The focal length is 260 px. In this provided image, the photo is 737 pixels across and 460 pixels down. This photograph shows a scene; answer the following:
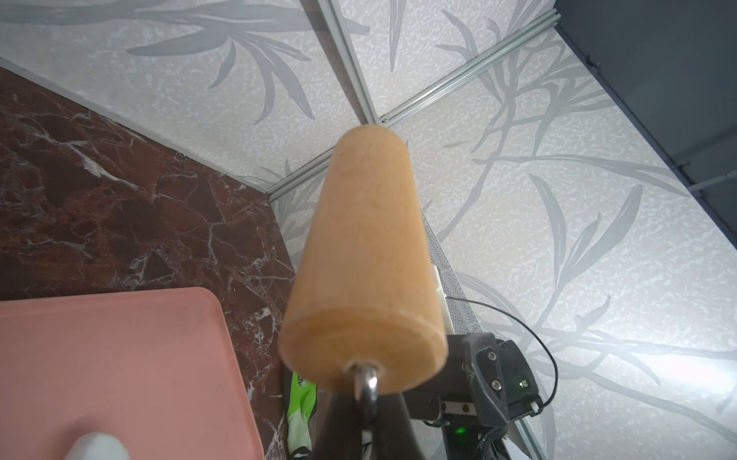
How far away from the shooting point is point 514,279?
0.658 meters

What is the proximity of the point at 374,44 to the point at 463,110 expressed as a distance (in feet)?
1.085

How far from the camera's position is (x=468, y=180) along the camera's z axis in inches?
28.35

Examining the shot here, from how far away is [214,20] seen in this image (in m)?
0.397

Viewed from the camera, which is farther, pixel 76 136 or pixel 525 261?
pixel 525 261

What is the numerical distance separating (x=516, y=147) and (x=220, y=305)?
0.778m

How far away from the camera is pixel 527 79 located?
0.716m

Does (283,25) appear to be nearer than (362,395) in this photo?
No

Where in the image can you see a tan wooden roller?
[359, 259]

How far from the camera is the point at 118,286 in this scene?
1.018 ft

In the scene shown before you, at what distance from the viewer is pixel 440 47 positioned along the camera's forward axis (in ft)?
2.126

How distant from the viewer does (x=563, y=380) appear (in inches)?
23.65

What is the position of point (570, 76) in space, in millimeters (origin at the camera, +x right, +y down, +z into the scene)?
(544, -381, 686)

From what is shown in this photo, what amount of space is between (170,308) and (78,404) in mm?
129

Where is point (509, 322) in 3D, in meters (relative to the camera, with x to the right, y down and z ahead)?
(0.357, 0.220, 0.646)

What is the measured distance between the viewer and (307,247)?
8.2 centimetres

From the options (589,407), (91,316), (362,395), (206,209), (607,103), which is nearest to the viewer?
(362,395)

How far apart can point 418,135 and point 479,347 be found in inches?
26.53
